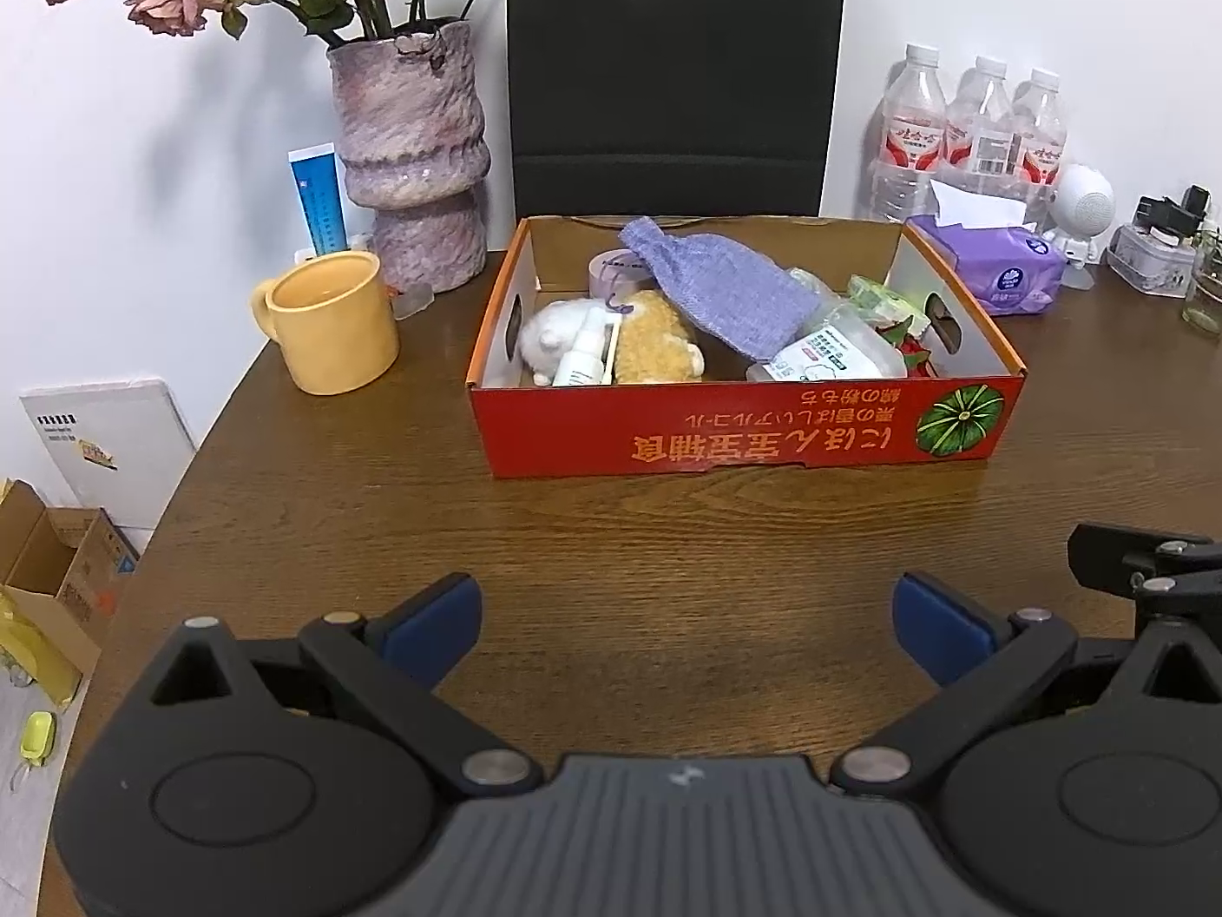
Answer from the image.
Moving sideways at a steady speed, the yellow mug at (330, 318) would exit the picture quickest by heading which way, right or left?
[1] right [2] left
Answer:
2
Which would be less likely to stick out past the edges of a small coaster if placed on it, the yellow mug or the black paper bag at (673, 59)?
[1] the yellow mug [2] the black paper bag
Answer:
1
